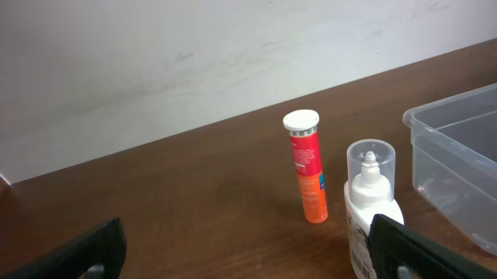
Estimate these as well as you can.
(1) Would cropping away the right half of this picture keep the white bottle @ (368, 193) in view? Answer in JSON.
Solution: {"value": "no"}
(2) Does a leftward nudge carry the white cap @ (370, 152) away from the centre or toward the centre of the image? Answer in JSON.
Solution: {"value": "toward the centre"}
(3) If someone said the camera shows the white bottle @ (368, 193) on the gripper's left, would you disagree or agree? Answer in JSON.
Solution: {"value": "disagree"}
(4) A stop to keep the white cap @ (370, 152) from being shoved away by the gripper should go on which side of the white cap @ (370, 152), left or right, in the camera's view? Answer in JSON.
Solution: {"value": "right"}
